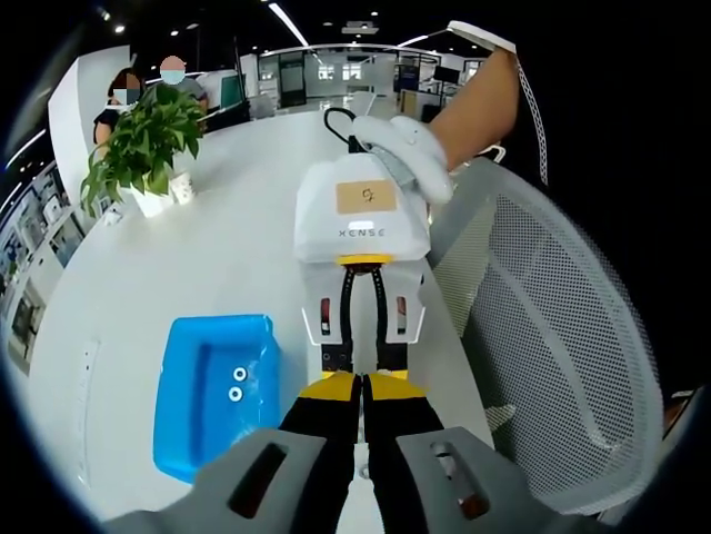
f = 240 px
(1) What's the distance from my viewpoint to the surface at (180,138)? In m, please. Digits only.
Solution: 0.352
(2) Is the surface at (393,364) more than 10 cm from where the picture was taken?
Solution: Yes.
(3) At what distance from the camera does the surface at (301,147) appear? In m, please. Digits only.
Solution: 0.706
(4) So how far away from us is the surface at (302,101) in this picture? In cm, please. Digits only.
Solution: 441.4
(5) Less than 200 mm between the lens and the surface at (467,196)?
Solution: No.
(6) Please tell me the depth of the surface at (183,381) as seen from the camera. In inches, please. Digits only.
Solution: 6.8
